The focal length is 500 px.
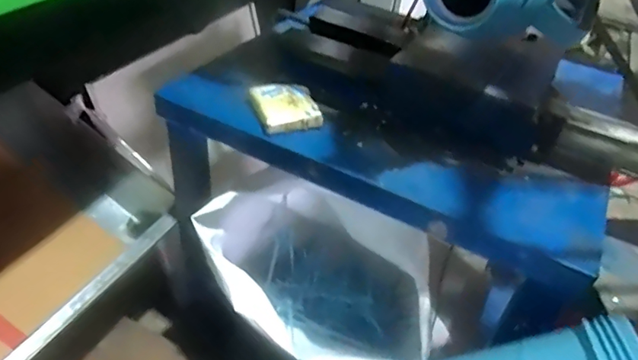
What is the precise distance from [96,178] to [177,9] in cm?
49.7

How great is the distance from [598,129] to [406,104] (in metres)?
0.255

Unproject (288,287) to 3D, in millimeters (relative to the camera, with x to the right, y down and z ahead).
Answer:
(-58, 208, 966)

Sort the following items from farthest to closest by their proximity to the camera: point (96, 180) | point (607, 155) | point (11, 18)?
point (96, 180) → point (607, 155) → point (11, 18)

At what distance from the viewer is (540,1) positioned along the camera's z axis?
1.642ft

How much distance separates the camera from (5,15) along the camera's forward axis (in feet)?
1.706

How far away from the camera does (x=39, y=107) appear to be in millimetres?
1032

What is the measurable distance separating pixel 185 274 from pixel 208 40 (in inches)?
22.36

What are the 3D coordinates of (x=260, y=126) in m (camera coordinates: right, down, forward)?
(-0.081, -0.074, 0.694)

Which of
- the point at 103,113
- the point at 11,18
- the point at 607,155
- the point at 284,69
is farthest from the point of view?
the point at 103,113

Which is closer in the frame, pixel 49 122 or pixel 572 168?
pixel 572 168

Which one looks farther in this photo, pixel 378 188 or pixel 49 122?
pixel 49 122

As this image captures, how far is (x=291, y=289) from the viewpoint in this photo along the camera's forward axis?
96.4 cm

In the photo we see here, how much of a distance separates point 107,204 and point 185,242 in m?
0.188

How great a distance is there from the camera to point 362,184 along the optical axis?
65.6 cm

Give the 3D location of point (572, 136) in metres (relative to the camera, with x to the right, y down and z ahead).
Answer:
(0.345, -0.059, 0.677)

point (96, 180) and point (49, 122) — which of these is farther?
point (96, 180)

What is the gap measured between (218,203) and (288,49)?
0.270 m

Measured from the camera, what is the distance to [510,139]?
0.651 m

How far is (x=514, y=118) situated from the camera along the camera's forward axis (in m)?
0.626

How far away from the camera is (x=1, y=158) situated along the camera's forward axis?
1.027 metres

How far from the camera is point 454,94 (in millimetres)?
648

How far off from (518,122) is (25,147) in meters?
0.971
